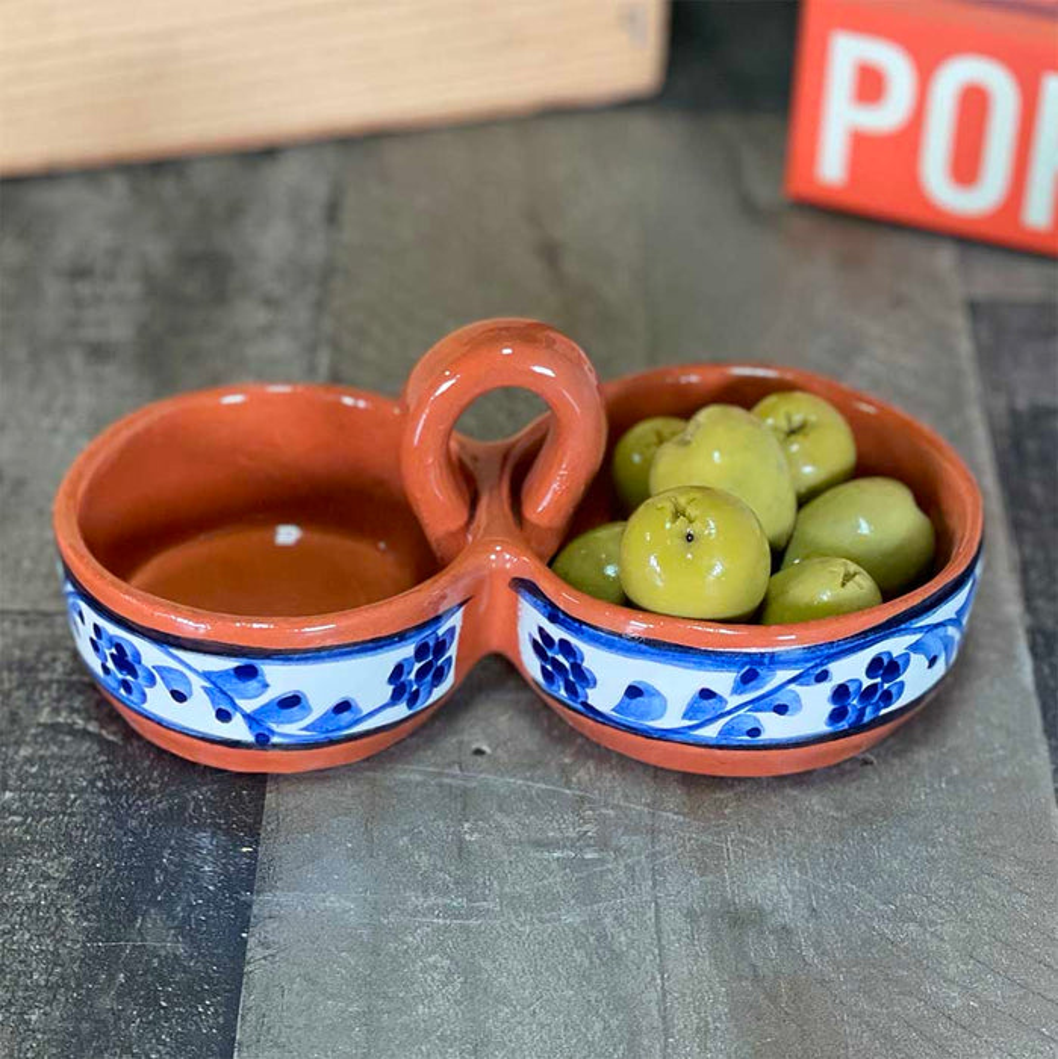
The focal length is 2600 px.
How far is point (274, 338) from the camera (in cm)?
60.0
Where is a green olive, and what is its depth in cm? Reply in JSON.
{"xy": [695, 555], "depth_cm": 44.0}
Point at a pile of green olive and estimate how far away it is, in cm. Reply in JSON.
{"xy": [749, 518], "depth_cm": 44.7}
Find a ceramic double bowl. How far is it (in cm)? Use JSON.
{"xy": [448, 569], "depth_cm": 44.8}
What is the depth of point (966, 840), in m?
0.455
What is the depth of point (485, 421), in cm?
55.8
